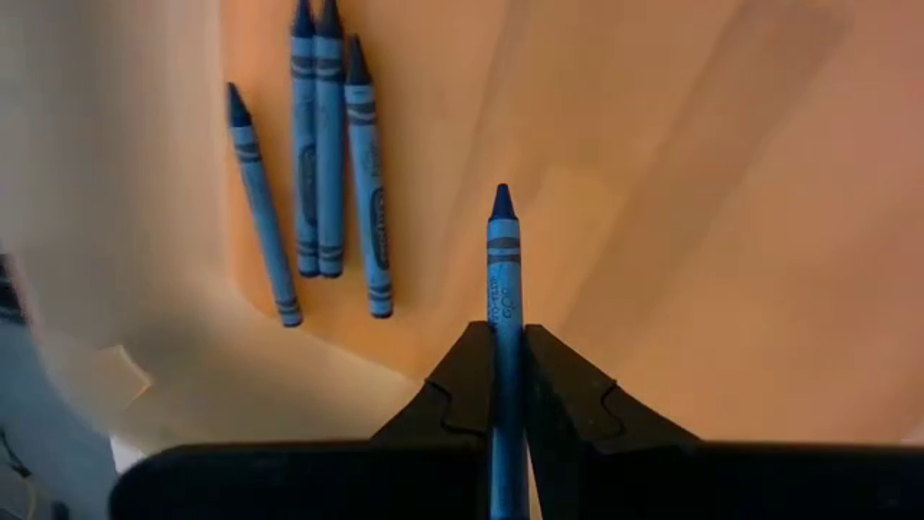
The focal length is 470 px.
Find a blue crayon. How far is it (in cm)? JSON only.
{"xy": [241, 127], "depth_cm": 15.1}
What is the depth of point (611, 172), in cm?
12.7
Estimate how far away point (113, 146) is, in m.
0.14
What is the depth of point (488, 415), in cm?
6.5
